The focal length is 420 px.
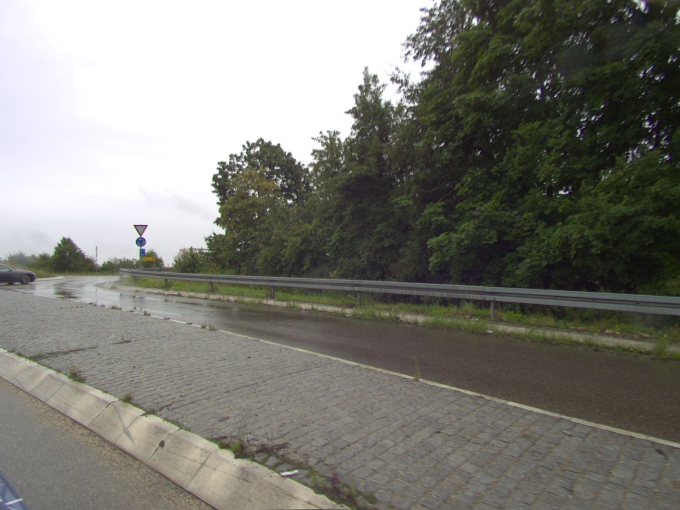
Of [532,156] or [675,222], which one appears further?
[532,156]

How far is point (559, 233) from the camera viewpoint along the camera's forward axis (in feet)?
35.3

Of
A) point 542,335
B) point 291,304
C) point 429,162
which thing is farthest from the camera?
point 429,162

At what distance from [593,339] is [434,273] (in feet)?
19.9

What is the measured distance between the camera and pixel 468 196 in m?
15.3

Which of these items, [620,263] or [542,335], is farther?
[620,263]

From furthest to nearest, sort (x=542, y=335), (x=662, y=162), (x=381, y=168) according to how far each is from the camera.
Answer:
(x=381, y=168), (x=662, y=162), (x=542, y=335)

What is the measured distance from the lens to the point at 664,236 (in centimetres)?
1027

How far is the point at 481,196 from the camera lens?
1328cm

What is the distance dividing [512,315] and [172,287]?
16.5 metres

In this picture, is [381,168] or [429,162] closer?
[429,162]

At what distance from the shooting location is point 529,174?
11.8m

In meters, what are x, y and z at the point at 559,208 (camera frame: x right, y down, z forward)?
(5.67, -1.18, 11.32)

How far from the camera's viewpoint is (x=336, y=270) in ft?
66.2

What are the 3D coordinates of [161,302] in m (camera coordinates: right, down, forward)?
(-8.74, 2.27, 20.26)

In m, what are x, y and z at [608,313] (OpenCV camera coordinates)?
(5.88, 1.25, 9.69)

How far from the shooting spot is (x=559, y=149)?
11.8 m

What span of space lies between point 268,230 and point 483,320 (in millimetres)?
19354

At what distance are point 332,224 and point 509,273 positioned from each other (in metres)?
10.2

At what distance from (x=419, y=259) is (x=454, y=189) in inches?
126

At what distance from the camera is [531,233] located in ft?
37.8

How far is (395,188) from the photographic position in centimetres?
1650

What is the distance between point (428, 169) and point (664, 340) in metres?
10.5
